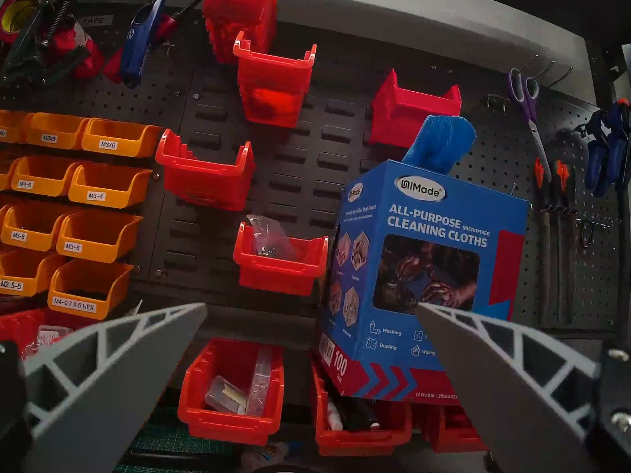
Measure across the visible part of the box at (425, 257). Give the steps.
True size ≈ 23.2 cm
Edges: (400, 400), (440, 174)
Size in pixels = √((440 − 400)² + (400 − 174)²) = 230 px
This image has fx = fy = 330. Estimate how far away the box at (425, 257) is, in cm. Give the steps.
Depth = focal length × true size ÷ size in pixels = 330 × 23.2 ÷ 230 = 33.3 cm
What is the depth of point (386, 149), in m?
0.570
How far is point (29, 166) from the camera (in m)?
0.439
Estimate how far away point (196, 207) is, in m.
0.519
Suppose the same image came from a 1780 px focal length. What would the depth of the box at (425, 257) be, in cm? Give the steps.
Depth = focal length × true size ÷ size in pixels = 1780 × 23.2 ÷ 230 = 179.5 cm
